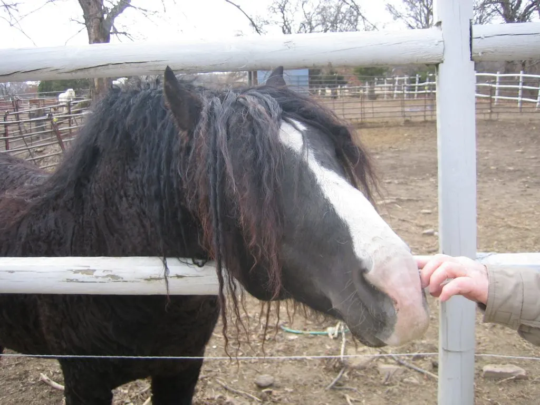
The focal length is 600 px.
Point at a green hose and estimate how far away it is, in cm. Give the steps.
Location: (309, 331)
Edges: (279, 327), (348, 331)
Size in the image = √((348 − 279)² + (331 − 327)²) = 69 px
True size ≈ 26.3 cm
Distance from the camera = focal length × true size / size in the image = 600 × 26.3 / 69 = 228.7 cm
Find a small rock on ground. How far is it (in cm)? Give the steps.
Location: (503, 372)
Edges: (481, 370), (526, 373)
Size in the image = √((526 − 481)² + (373 − 370)²) = 45 px
True size ≈ 14.3 cm
Distance from the camera = focal length × true size / size in the image = 600 × 14.3 / 45 = 190.7 cm
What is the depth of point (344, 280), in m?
0.985
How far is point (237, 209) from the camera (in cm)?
105.4
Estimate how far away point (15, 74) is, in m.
1.181
